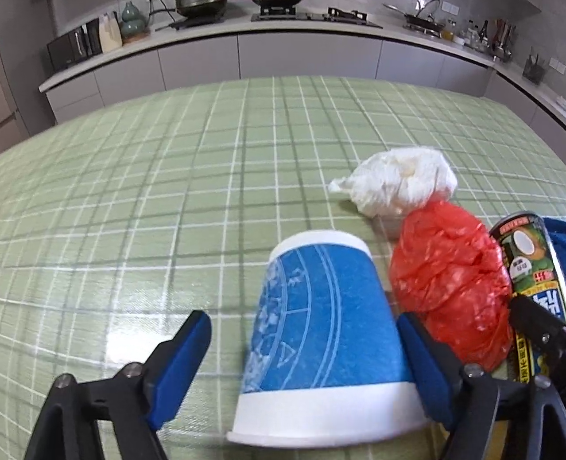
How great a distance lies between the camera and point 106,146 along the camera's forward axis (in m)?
0.27

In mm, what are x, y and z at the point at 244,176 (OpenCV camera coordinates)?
(-32, -44, 218)

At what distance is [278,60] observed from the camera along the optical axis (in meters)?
1.22

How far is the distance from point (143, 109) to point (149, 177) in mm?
172

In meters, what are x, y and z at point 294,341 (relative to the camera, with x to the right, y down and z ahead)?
(0.003, 0.035, 0.080)

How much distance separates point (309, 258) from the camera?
0.10 m

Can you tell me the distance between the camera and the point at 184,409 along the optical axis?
0.11 m

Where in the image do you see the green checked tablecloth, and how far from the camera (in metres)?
[130,206], 0.201 metres

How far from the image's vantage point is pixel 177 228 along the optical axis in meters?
0.19

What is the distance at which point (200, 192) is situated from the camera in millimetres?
207

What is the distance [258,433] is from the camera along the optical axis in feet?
0.20

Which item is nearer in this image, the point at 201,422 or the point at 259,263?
the point at 201,422

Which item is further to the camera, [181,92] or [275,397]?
[181,92]

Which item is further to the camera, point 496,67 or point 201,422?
point 496,67

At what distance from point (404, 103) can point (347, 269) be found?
32.4cm

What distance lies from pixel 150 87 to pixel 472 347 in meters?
1.66

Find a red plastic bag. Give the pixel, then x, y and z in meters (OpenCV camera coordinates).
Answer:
(449, 281), at (0.081, 0.024, 0.113)

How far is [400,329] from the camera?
93 mm

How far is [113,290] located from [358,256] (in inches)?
6.09
